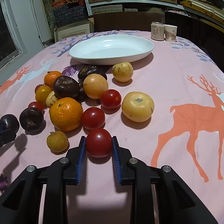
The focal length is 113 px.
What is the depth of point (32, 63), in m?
0.405
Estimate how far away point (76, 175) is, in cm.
6.7
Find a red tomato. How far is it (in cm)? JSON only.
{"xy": [98, 143], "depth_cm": 10.6}
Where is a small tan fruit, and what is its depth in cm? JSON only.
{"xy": [57, 141], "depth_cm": 12.5}
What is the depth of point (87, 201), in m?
0.090
